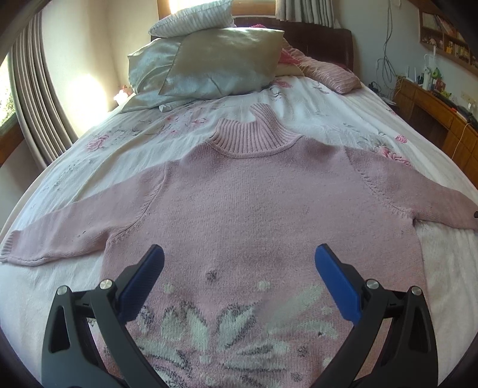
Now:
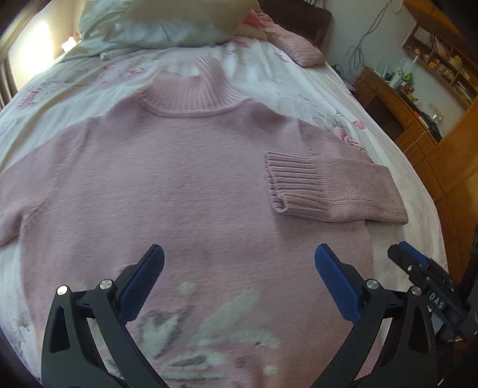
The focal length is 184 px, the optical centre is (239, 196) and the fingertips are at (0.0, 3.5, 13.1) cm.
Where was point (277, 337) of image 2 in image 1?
[338, 328]
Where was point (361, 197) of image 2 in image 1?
[408, 204]
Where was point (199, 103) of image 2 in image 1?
[261, 145]
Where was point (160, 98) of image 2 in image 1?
[229, 144]
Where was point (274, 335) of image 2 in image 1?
[335, 326]
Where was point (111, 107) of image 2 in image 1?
[188, 153]
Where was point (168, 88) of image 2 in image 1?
[233, 134]
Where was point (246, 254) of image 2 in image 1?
[312, 258]
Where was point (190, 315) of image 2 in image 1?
[264, 307]
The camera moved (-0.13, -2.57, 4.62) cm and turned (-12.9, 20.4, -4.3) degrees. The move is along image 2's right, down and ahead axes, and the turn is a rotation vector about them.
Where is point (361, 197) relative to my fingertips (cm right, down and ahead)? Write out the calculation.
Same point in image 1: (408, 204)
Lens distortion: too large to triangulate
Depth ≈ 21.9 cm
Right of the camera ≈ 17.2 cm
Down from the camera ≈ 0.2 cm
Offset = (right, down, depth) − fingertips = (17.2, 0.2, 21.9) − (0.0, 3.5, 13.1) = (17.2, -3.3, 8.8) cm
Between the fingers? no
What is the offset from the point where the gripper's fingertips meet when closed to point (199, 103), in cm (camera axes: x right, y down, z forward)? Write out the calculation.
Same point in image 1: (261, 145)
Lens distortion: too large to triangulate
Depth ≈ 22.4 cm
Right of the camera ≈ -5.6 cm
Down from the camera ≈ -12.8 cm
Offset = (right, down, depth) − fingertips = (-5.6, -12.8, 22.4) − (0.0, 3.5, 13.1) = (-5.6, -16.3, 9.3) cm
Between the fingers? no
